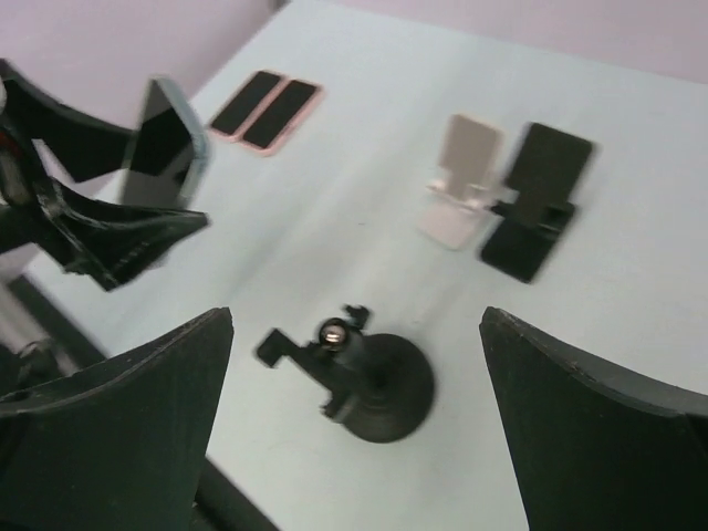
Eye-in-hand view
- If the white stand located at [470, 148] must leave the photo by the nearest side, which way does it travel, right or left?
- right
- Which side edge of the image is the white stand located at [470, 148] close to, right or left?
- right
